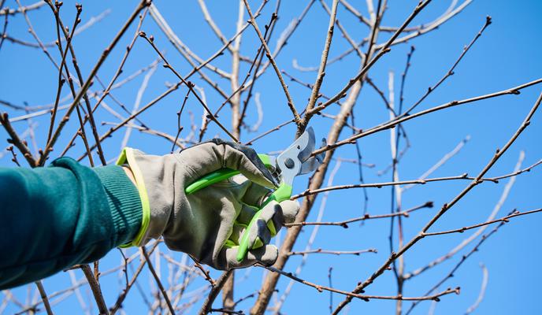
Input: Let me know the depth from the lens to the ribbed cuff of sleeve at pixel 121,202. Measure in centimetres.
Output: 83.6
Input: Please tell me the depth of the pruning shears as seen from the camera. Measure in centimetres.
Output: 101.8
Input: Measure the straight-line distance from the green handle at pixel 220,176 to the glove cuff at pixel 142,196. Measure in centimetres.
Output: 11.6
